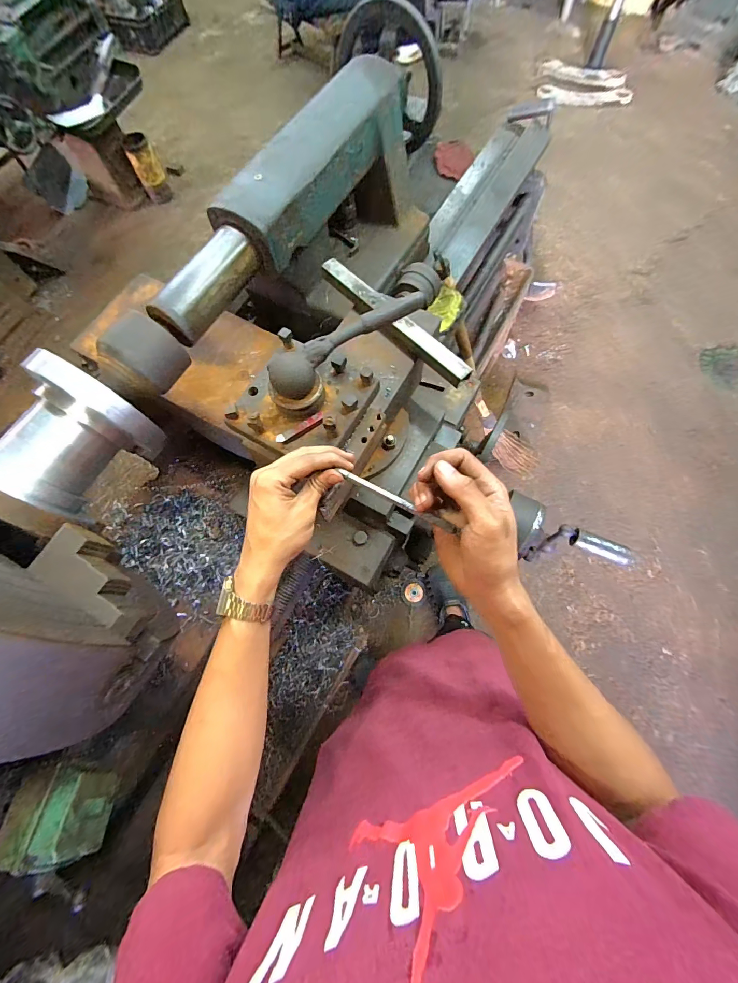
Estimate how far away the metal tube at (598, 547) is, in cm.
54.0
